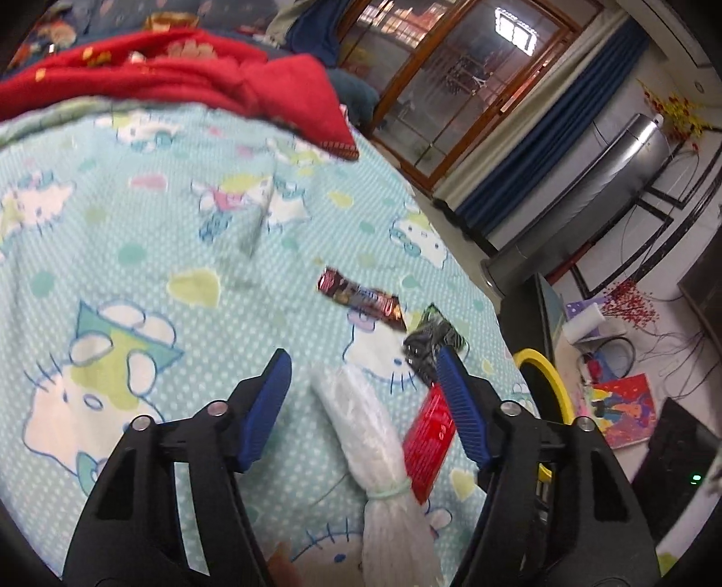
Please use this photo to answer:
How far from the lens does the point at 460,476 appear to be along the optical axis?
6.58 inches

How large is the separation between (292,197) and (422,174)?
221.4 centimetres

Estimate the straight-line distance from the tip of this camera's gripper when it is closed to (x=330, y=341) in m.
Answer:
0.060

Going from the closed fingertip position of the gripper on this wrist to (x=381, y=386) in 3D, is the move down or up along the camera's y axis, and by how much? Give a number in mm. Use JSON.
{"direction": "down", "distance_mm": 35}

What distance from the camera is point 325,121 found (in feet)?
1.117

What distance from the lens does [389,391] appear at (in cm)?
18.8

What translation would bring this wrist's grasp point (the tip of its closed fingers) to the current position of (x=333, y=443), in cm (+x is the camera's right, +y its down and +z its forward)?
(-1.5, 5.3, 0.9)

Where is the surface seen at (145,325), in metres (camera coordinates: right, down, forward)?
(-0.120, 0.021, 0.120)

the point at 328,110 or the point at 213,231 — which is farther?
the point at 328,110

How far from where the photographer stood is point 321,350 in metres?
0.178

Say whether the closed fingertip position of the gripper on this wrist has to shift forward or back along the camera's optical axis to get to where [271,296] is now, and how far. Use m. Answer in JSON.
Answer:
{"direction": "forward", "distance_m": 0.050}

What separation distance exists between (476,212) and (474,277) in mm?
532

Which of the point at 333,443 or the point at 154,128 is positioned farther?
the point at 154,128

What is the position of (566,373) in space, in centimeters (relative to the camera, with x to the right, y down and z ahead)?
(71.2, 29.7, 73.5)

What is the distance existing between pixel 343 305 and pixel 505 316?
4.187ft

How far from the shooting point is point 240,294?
0.165 m

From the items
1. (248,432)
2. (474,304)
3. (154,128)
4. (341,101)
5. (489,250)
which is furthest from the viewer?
(489,250)

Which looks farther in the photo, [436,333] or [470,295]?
[470,295]

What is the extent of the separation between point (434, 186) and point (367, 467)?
2.364m

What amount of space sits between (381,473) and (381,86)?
2.656 meters

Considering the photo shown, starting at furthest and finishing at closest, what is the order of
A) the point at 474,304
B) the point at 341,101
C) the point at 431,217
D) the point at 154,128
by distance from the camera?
the point at 431,217
the point at 341,101
the point at 474,304
the point at 154,128

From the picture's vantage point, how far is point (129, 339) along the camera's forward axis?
0.360ft

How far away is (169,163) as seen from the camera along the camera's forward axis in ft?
0.631

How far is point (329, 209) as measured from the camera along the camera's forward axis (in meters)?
0.280

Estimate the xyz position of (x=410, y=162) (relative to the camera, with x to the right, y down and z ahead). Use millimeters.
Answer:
(445, -1114, 2283)

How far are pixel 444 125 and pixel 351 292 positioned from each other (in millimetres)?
2357

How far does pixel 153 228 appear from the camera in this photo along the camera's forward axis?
0.504ft
